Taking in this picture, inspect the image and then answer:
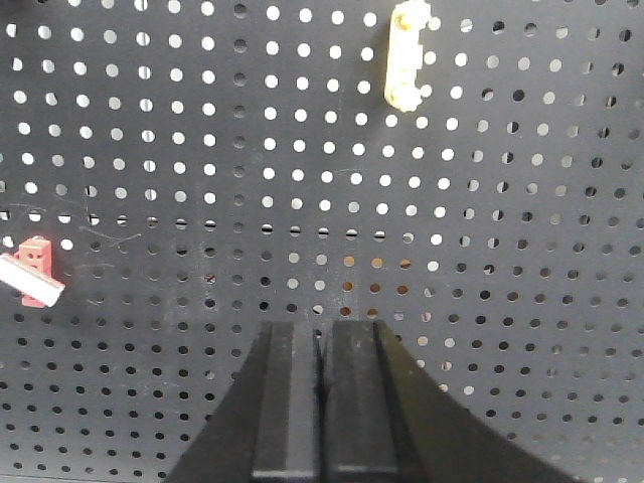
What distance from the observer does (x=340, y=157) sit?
265 millimetres

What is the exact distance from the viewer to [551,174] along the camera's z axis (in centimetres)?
26.6

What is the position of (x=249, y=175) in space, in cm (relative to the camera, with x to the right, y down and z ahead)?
(-3.9, -2.7, 26.8)

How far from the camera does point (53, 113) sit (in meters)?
0.259

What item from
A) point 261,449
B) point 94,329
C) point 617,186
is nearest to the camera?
point 261,449

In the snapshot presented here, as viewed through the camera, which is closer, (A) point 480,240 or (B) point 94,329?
(A) point 480,240

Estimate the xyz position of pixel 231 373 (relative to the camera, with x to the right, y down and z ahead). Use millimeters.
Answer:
(-55, 91, 307)

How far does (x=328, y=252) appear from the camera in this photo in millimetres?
282

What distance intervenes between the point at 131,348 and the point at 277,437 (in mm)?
261

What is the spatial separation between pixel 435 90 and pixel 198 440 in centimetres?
22.0

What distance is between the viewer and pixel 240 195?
274 millimetres

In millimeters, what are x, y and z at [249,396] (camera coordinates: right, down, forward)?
(-12, 29, 84)

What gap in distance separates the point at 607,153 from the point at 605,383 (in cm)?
14.1

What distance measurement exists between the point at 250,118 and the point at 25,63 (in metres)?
0.115

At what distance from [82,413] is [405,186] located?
0.247 metres

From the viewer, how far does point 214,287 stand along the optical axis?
0.948ft

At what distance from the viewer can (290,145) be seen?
0.866 ft

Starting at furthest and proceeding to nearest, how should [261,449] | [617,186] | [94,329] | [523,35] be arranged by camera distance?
[94,329]
[617,186]
[523,35]
[261,449]

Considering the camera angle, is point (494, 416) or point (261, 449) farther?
point (494, 416)

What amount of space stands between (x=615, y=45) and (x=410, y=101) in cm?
10.8

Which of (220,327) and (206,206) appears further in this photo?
(220,327)

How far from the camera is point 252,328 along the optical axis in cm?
29.6

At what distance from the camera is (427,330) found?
0.965ft
